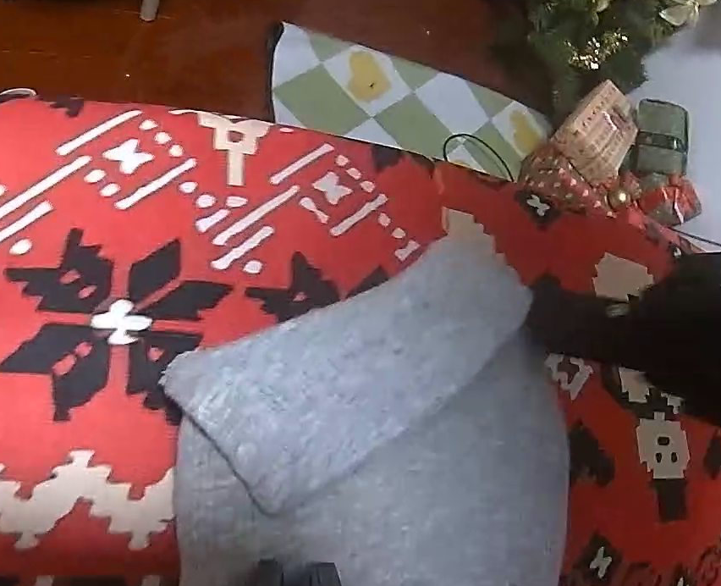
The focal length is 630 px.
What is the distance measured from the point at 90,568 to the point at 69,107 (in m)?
0.166

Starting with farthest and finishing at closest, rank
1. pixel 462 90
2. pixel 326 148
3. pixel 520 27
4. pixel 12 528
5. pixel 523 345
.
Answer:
pixel 520 27
pixel 462 90
pixel 326 148
pixel 523 345
pixel 12 528

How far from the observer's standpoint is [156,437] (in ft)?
0.595

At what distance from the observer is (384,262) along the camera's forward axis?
0.252 meters

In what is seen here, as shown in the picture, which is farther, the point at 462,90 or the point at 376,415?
the point at 462,90

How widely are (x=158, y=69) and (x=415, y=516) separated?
0.885 metres

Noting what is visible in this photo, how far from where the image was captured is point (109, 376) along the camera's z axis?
0.598 feet

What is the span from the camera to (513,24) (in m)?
1.381

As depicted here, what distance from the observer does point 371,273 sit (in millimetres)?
247

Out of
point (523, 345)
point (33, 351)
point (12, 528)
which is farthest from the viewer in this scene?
point (523, 345)

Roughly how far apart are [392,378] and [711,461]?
0.789 ft

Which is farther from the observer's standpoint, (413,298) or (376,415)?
(413,298)

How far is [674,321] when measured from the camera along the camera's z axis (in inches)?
6.85

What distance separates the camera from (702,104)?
112.2cm

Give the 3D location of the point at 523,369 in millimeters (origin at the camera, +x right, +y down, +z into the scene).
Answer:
(57, 25, 214)

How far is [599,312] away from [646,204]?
3.132 ft

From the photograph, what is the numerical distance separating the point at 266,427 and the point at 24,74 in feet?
2.799

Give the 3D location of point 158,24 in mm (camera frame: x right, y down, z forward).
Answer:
(-310, -453, 930)

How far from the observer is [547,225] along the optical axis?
1.027 feet

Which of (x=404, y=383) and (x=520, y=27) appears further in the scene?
(x=520, y=27)

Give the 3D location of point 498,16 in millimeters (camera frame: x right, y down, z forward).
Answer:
(339, -686, 1412)

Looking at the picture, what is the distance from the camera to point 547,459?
205mm

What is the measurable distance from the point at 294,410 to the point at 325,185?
0.114 metres
